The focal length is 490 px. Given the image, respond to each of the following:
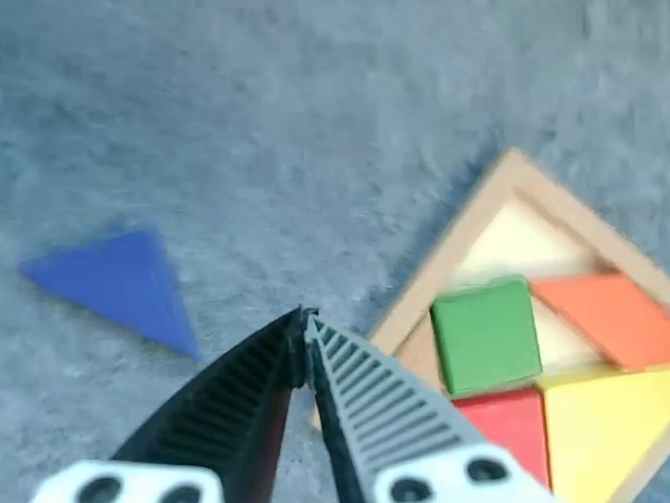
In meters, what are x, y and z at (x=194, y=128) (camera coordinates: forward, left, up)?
(0.171, 0.049, 0.043)

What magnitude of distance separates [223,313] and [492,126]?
0.119 meters

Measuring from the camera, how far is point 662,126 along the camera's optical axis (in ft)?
0.599

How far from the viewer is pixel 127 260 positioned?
0.166 meters

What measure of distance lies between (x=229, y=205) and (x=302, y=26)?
0.067m

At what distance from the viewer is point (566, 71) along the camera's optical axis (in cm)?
17.8

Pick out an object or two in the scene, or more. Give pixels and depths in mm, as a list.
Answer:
- darker blue triangle (115, 284): 167 mm
- green square (485, 332): 176 mm

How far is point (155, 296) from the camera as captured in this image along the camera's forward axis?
16.8 cm

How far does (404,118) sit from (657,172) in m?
0.098

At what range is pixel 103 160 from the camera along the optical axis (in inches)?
6.71

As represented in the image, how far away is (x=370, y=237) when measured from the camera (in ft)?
0.590

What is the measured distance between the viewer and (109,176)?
17.1 centimetres

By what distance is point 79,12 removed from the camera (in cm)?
16.4

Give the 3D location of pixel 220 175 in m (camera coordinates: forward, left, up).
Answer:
(0.174, 0.040, 0.027)

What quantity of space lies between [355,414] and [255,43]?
0.432ft
